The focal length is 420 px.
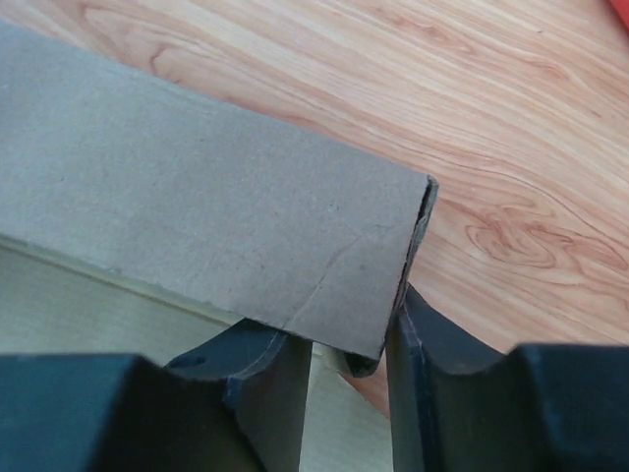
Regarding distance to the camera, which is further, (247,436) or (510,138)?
(510,138)

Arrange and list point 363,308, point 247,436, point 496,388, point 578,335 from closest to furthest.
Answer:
point 496,388
point 247,436
point 363,308
point 578,335

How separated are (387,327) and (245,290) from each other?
3.7cm

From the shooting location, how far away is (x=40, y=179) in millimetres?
98

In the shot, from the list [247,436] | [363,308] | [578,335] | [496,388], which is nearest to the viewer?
[496,388]

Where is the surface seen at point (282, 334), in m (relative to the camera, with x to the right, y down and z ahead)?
(-0.007, 0.021, 0.092)

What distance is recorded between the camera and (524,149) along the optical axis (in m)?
0.199

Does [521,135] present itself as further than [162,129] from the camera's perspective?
Yes

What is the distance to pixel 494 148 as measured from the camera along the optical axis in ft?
0.653

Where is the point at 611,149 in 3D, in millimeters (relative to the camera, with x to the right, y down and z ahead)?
(150, -43, 200)

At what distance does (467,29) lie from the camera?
0.676 feet

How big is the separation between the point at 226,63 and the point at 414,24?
95 millimetres

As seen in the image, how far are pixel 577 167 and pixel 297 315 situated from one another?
17.8 cm

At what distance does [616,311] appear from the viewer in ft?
0.626

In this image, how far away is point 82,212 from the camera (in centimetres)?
9.5

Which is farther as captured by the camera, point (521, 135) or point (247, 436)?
point (521, 135)

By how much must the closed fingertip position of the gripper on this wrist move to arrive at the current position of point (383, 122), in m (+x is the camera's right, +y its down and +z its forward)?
(0.028, -0.072, 0.051)

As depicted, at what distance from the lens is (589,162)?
0.199 m

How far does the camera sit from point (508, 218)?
0.641ft

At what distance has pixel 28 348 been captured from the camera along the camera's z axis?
0.188 meters

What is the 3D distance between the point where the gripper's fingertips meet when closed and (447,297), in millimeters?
71

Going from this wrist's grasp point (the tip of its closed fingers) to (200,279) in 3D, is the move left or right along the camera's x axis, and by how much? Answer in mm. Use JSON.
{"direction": "left", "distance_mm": 30}

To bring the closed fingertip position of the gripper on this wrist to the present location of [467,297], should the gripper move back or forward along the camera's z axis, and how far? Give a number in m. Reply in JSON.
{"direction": "forward", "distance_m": 0.042}

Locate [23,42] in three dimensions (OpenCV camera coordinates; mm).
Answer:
(-71, -47, 108)

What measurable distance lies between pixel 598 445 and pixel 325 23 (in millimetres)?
215

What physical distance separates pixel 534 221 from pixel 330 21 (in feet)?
0.457

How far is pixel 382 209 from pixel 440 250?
0.102 meters
